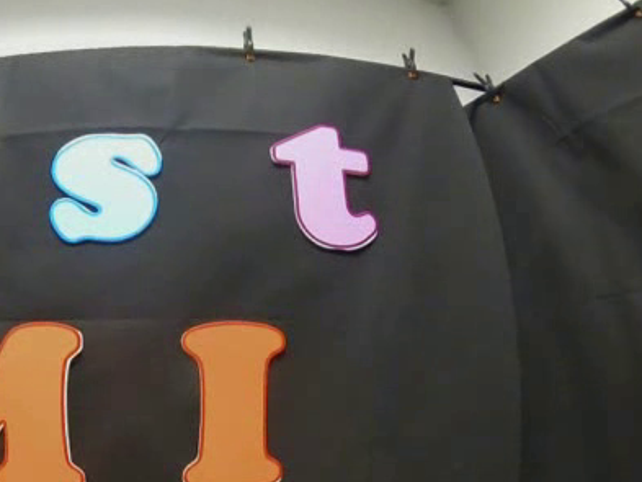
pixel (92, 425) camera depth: 65.8 cm
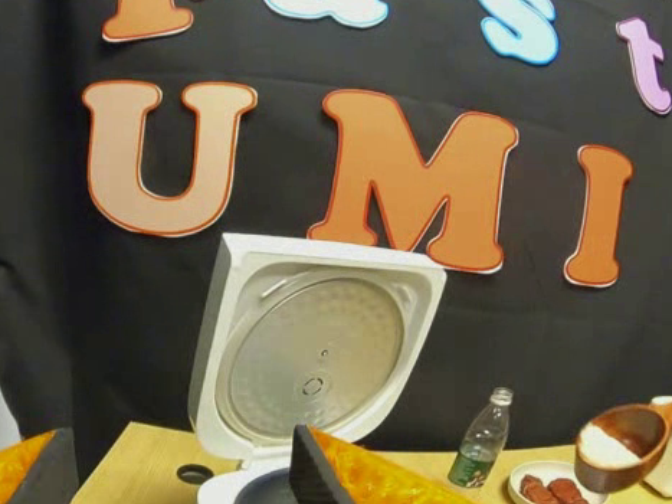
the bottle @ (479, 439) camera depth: 55.7 cm
